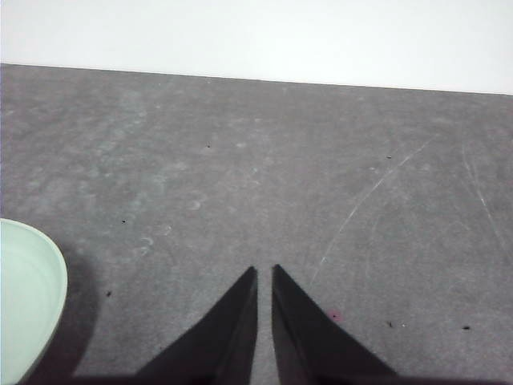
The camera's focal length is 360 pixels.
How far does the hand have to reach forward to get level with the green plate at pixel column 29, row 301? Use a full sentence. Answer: Only counting the approach direction, the green plate at pixel column 29, row 301 is forward of the fingertip plane by 9.6 centimetres.
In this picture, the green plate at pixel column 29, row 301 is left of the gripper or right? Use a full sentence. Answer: With the gripper as reference, the green plate at pixel column 29, row 301 sits to the left.
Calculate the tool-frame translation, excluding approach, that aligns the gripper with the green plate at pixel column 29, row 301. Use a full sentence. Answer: To line the gripper up with the green plate at pixel column 29, row 301 in its own frame, it should move 15.7 centimetres left and 8.4 centimetres down.
